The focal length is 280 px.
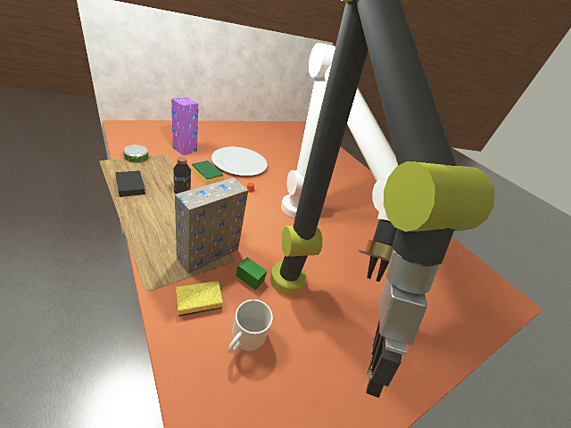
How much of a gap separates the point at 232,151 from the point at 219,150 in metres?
0.062

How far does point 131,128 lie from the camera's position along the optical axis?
1251 millimetres

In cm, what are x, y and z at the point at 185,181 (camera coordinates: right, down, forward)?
(-33.8, -11.0, 94.0)

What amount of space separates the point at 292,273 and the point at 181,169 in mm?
502

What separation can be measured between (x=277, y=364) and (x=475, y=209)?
515 millimetres

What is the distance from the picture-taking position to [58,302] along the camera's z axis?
4.262ft

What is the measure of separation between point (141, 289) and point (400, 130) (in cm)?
65.9

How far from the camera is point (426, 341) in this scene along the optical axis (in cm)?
74.3

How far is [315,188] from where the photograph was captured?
0.591 m

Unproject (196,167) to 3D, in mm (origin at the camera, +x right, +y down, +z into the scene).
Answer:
(-342, -180, 1075)

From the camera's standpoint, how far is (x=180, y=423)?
49.9cm

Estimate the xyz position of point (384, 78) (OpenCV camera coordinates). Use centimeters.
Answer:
(12.6, -17.1, 35.3)

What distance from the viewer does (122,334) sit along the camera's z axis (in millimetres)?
1255

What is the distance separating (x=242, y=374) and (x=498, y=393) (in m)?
1.578

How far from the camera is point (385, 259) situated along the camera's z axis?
2.148 feet

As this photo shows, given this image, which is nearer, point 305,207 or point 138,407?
point 305,207

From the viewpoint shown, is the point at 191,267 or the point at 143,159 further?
the point at 143,159

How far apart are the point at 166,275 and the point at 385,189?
60.8cm

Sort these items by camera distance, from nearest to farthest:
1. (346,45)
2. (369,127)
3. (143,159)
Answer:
1. (346,45)
2. (369,127)
3. (143,159)

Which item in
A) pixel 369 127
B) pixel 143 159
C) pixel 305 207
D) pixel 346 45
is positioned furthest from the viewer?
pixel 143 159

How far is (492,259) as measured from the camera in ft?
7.662

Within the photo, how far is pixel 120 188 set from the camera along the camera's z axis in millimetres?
896
